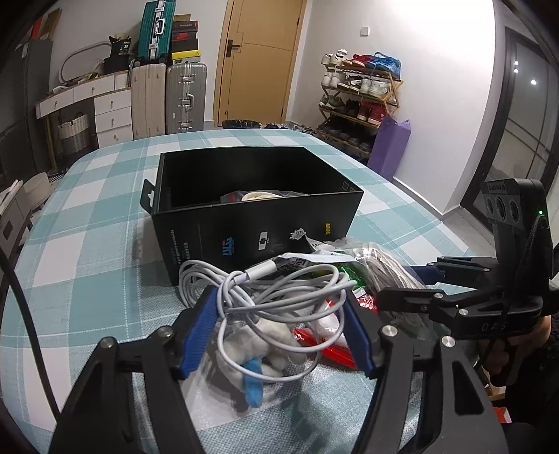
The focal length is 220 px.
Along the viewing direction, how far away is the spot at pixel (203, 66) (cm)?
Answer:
~132.9 centimetres
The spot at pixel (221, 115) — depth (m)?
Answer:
~2.164 metres
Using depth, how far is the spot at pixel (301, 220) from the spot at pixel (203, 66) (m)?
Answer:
~1.876 metres
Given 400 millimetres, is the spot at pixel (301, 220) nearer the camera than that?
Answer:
yes
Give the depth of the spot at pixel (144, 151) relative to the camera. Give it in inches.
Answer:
~15.2 inches
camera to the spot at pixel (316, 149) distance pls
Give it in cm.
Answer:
~51.7 centimetres
